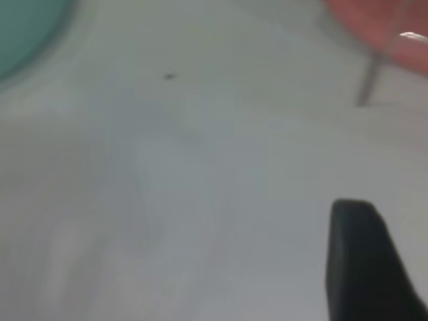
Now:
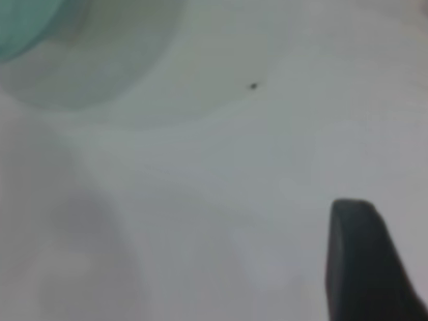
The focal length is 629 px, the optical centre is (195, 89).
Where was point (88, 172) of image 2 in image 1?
[8, 146]
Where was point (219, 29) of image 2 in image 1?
[142, 26]
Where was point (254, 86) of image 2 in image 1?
[171, 78]
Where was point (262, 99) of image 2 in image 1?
[177, 90]
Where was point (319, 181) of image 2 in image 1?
[223, 161]
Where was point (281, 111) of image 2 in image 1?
[193, 100]
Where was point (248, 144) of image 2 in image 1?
[162, 127]
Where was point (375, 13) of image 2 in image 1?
[278, 24]
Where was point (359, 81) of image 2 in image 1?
[261, 79]
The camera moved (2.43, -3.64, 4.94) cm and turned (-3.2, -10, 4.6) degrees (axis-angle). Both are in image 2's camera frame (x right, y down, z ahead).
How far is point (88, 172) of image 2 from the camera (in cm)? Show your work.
Same point in image 1: (8, 146)
Lens distortion: small
Without the rotation = (8, 146) rotated by (3.2, 10, -4.6) degrees = (127, 119)
Shift in y = 119 - 172 = -53 px
Pixels from centre = 119 - 89 = 30 px
Depth = (focal length * move down - pixels from centre * move ahead) / shift = (629 * (-3.64) - 30 * 4.94) / (-53) = (-2289.56 - 148.2) / (-53) = -2437.76 / (-53) = 46.0 cm
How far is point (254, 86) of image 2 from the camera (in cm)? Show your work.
Same point in image 1: (171, 78)
Lens distortion: small
Without the rotation = (171, 78) rotated by (3.2, 10, -4.6) degrees = (279, 40)
Shift in y = 40 - 86 = -46 px
Pixels from centre = 40 - 89 = -49 px
Depth = (focal length * move down - pixels from centre * move ahead) / shift = (629 * (-3.64) - (-49) * 4.94) / (-46) = (-2289.56 - (-242.06)) / (-46) = -2047.5 / (-46) = 44.5 cm
